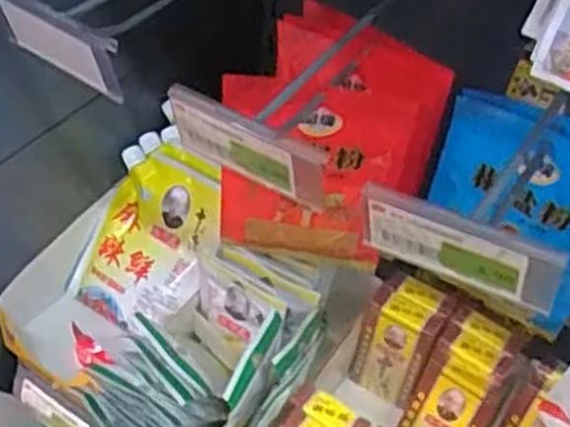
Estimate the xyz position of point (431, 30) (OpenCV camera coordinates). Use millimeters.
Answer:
(117, -146, 630)

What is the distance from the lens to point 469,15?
622mm

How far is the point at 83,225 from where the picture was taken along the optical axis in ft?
2.521

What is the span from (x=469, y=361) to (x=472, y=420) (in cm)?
4.6

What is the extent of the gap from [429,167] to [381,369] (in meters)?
0.242

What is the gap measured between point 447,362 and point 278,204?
0.196 meters

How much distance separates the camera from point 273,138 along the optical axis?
0.414 meters

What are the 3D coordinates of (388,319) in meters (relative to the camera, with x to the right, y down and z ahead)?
(0.088, 0.091, 0.673)

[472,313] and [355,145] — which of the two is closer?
[355,145]

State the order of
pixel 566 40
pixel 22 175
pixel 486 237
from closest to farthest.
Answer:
pixel 566 40, pixel 486 237, pixel 22 175

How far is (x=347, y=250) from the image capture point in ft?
1.951

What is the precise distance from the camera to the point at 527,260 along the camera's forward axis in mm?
363

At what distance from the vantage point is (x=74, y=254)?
0.772m

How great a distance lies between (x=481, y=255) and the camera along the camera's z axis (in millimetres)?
377

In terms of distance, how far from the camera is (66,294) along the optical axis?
0.787 metres

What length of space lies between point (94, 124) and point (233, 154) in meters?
0.318

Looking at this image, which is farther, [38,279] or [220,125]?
[38,279]

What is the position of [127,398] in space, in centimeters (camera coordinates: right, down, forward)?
(-12.1, 14.2, 60.1)

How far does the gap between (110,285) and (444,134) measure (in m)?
0.374

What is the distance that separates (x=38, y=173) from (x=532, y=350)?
45.4cm

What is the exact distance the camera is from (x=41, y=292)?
29.62 inches

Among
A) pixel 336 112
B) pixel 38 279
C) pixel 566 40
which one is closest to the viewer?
pixel 566 40

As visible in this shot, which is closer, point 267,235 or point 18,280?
point 267,235
